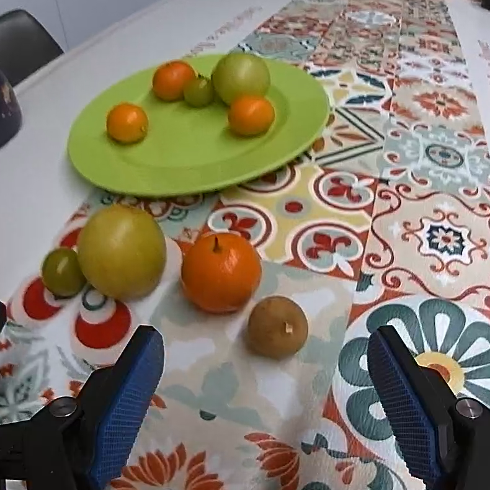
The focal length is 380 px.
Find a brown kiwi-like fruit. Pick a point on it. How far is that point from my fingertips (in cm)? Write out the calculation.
Where the fingertips would meet: at (268, 333), depth ~ 12.9 cm
Brown kiwi-like fruit: at (277, 327), depth ~ 16.5 cm
Forward = object depth - fingertip depth = 16.5 - 12.9 = 3.6 cm
Right of the fingertips ~ 0.4 cm
Down from the fingertips ~ 0.7 cm
Total distance = sqrt(forward**2 + right**2 + down**2) = sqrt(3.6**2 + 0.4**2 + 0.7**2) = 3.7 cm
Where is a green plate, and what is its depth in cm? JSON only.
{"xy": [161, 167], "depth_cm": 27.2}
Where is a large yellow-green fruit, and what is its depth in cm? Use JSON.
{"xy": [122, 251], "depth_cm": 18.0}
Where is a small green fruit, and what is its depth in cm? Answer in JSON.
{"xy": [63, 271], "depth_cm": 19.2}
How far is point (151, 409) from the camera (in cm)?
16.1
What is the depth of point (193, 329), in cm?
19.1
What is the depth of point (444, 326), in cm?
18.2
